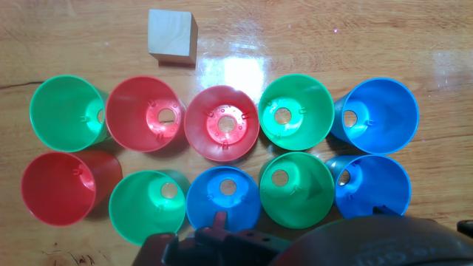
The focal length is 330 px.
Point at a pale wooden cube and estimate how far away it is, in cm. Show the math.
Pixel: (171, 35)
Edge pixels: (148, 35), (196, 38)
Apparent size = sqrt((196 - 148)^2 + (38 - 35)^2) = 48 px
True size ≈ 5.6 cm
Distance = focal length * true size / apparent size = 330 * 5.6 / 48 = 38.5 cm
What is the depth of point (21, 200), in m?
0.430
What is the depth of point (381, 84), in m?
0.347
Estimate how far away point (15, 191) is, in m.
0.430
